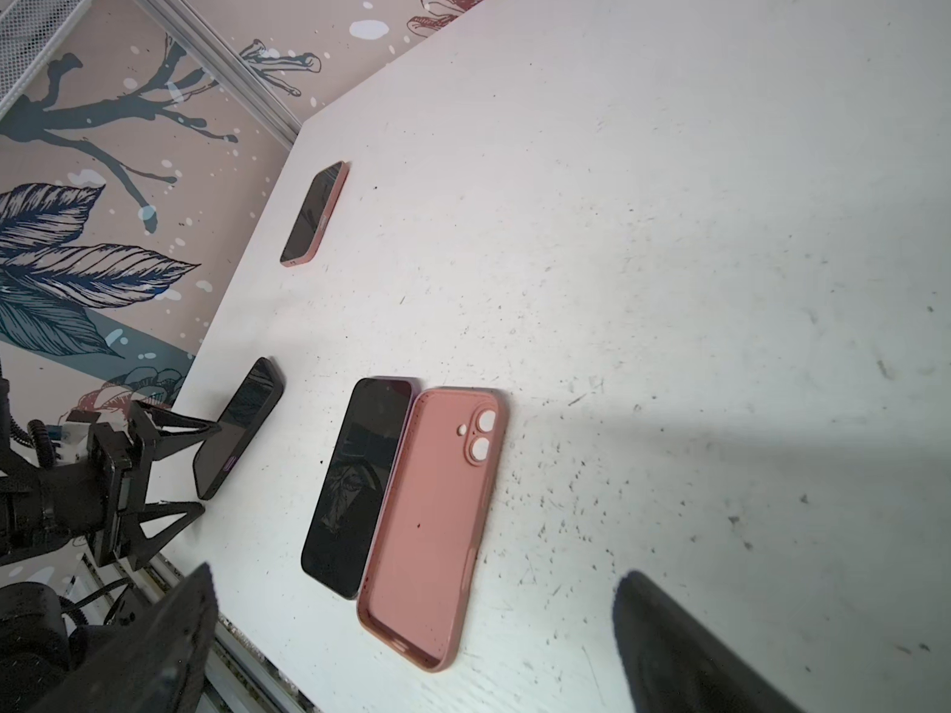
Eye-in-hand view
1. how far from the black phone at (257, 396) are the gripper tips right now
39.8 centimeters
2. How far to go forward till I'm level with the pink phone case at (415, 588)?
10.3 centimeters
3. How far do I shift left or right to line up with the pink phone case at (415, 588)?
0.2 centimeters right
